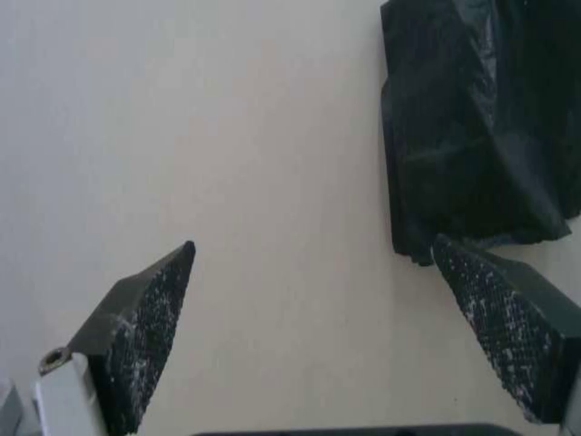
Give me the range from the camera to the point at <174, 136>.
48.9 centimetres.

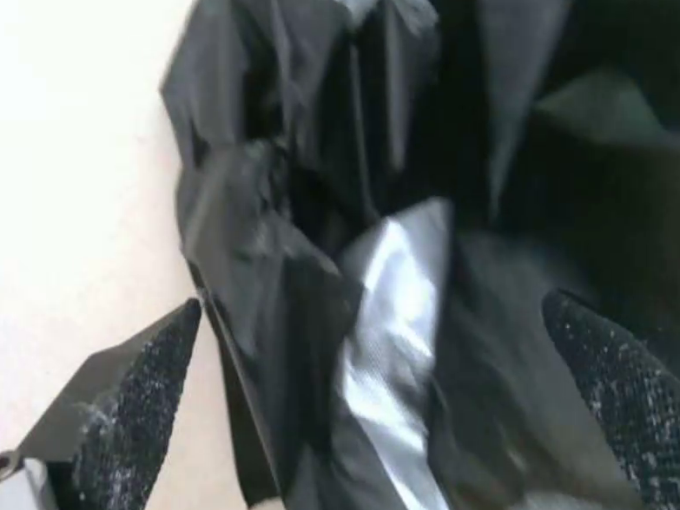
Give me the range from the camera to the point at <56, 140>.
23.4 centimetres.

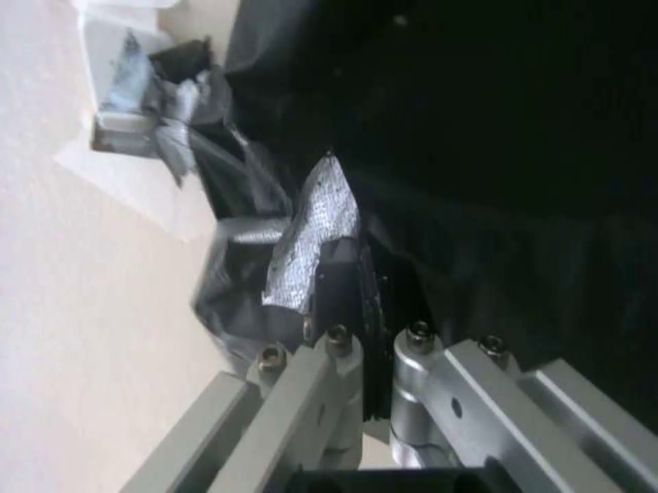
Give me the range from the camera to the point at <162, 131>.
16.8 centimetres.

